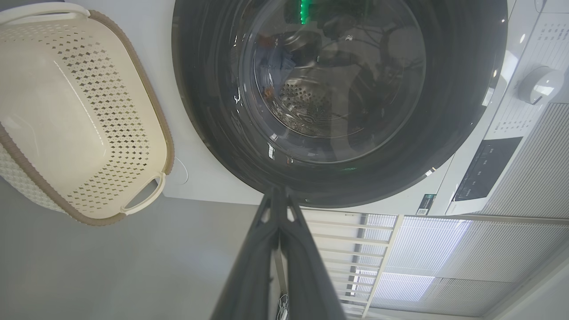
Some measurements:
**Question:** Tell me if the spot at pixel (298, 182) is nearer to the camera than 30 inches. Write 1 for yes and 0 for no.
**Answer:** 1

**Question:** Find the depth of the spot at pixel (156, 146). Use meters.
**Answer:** 0.430 meters

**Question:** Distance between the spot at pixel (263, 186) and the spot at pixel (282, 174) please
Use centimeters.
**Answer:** 4.6 centimeters

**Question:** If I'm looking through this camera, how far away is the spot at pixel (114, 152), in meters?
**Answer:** 0.436 meters

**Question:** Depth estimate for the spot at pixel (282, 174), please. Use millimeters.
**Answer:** 414 millimeters

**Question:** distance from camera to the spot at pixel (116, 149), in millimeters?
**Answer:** 434 millimeters

